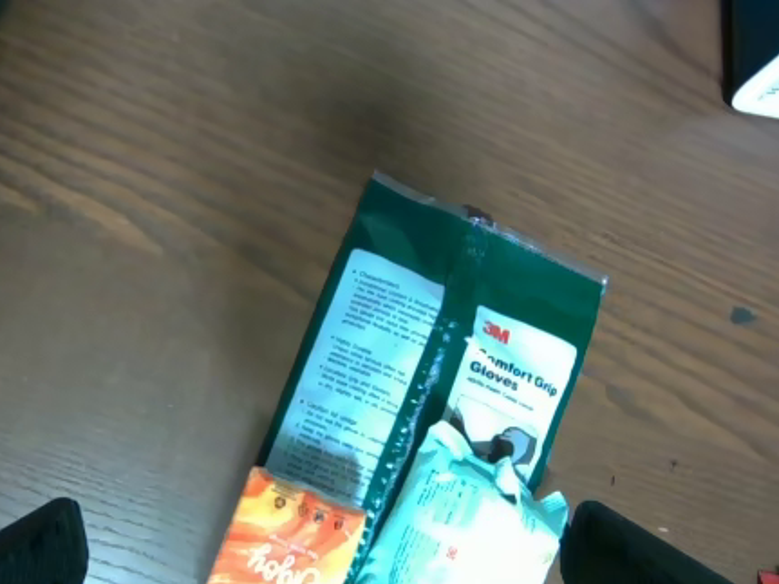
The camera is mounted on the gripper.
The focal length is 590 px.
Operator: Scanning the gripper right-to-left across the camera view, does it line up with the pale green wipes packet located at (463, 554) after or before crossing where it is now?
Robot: Before
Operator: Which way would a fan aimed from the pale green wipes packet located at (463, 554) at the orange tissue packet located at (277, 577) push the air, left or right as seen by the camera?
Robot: Left
